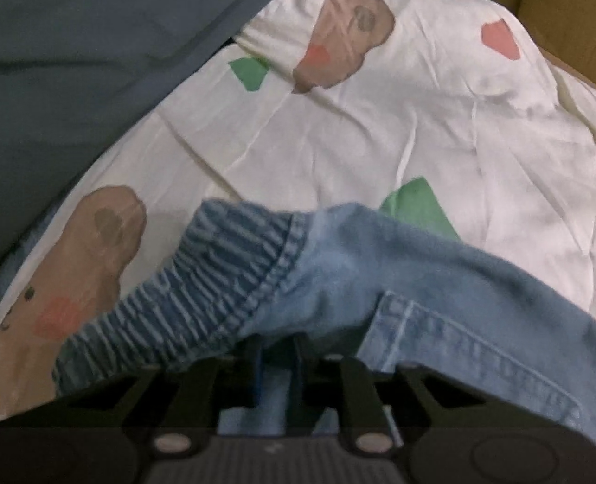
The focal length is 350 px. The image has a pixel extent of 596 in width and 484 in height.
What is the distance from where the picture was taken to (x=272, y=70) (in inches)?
11.49

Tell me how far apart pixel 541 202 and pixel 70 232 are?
36.8 cm

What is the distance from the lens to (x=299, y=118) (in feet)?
0.853

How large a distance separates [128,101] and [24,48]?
0.106 m

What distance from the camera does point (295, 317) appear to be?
0.145m

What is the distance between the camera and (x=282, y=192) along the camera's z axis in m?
0.226

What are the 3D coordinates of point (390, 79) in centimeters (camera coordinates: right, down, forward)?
(8.5, -14.6, 27.9)

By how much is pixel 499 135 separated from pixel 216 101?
0.247m

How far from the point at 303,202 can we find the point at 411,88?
0.157m

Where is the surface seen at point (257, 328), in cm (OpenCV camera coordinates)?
(-1.7, 3.6, 13.9)

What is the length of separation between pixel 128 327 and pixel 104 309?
0.242 ft

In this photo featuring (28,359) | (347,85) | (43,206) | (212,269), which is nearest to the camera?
(212,269)

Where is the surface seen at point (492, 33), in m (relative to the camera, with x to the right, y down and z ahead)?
(0.224, -0.236, 0.291)

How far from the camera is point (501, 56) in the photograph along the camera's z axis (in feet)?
0.945

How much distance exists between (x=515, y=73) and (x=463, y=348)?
32.1 cm

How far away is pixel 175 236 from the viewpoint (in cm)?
21.7

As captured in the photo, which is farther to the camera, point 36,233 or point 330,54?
point 330,54

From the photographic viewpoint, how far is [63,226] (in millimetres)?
224

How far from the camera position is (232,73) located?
29.2 cm

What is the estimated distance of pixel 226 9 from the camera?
0.269 meters

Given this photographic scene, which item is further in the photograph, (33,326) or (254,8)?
(254,8)

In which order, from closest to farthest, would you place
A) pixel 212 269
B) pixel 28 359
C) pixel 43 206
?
pixel 212 269 < pixel 28 359 < pixel 43 206

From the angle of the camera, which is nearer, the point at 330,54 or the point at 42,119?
the point at 42,119
